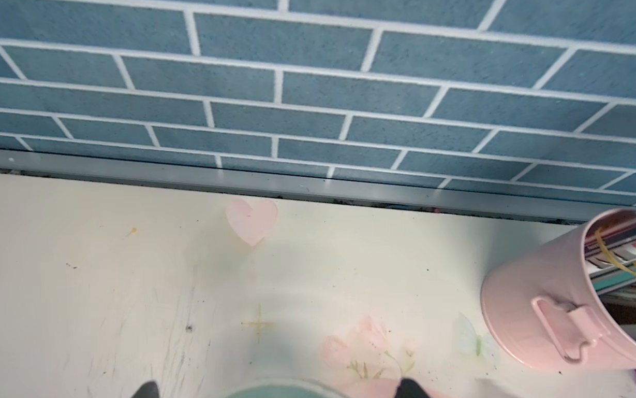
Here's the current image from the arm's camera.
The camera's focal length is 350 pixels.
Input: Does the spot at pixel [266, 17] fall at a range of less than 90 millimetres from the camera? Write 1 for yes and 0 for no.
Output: 0
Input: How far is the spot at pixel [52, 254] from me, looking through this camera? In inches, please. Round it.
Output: 12 inches
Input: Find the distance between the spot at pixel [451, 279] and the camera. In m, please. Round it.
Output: 0.35 metres
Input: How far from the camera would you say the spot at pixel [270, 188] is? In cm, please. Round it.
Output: 37 centimetres
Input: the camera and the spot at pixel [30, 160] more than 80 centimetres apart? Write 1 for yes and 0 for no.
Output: 0
